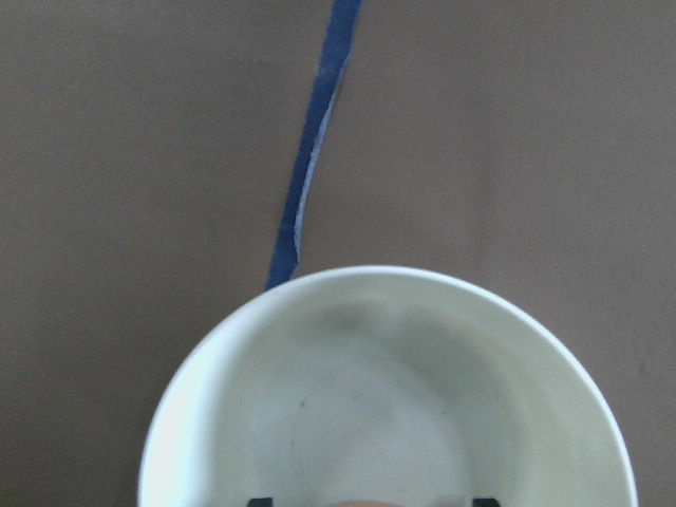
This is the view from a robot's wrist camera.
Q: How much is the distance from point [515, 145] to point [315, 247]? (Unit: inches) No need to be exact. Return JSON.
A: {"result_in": 3}
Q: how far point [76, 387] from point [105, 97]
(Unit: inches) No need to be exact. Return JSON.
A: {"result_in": 4}
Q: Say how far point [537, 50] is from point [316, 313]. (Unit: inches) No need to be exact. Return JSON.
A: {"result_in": 4}
